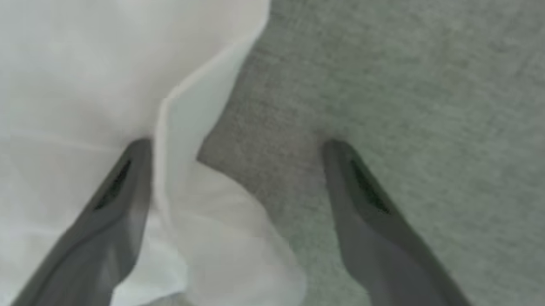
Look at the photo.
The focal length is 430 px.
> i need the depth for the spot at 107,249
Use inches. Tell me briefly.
The z-distance from the camera to the spot at 107,249 is 3.0 inches.
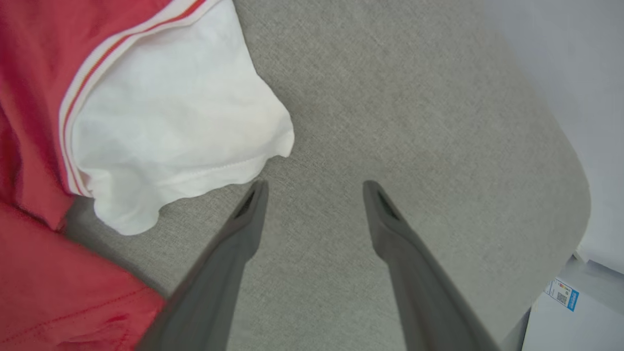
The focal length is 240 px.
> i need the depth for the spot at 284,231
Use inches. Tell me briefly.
The z-distance from the camera to the spot at 284,231 is 7.2 inches.
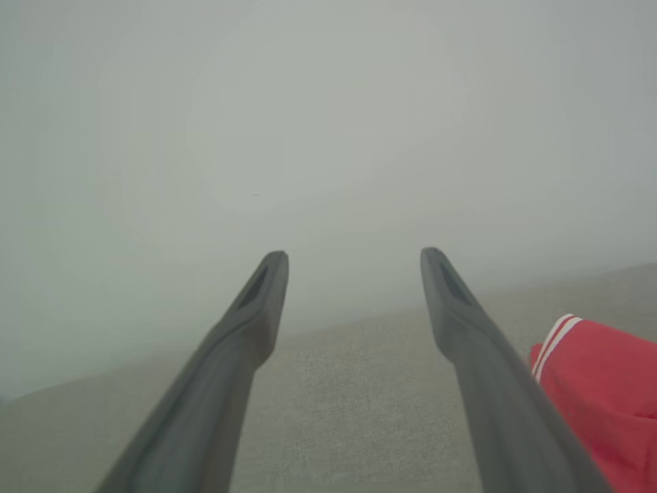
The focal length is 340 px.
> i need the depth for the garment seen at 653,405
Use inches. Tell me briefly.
The z-distance from the camera to the garment seen at 653,405 is 7.1 inches.
